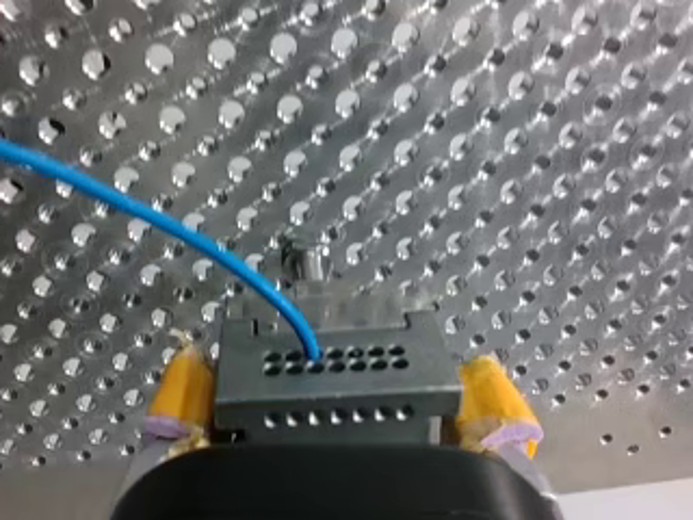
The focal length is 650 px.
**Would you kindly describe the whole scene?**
A gripper with yellow-orange padded fingertips is on either side of a dark grey block with rows of round holes, and a blue cable runs to the block from the left. Behind it is a shiny metal surface covered in a regular pattern of holes.

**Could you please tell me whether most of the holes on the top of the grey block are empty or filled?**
Most of the holes on top of the block are empty.

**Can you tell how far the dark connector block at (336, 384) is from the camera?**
~11.1 centimeters

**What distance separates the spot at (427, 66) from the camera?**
~22.4 centimeters

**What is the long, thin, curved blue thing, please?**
A blue cable or wire

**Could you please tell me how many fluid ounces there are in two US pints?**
There are 32 US fluid ounces in two US pints.

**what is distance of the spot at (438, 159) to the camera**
~24.1 centimeters

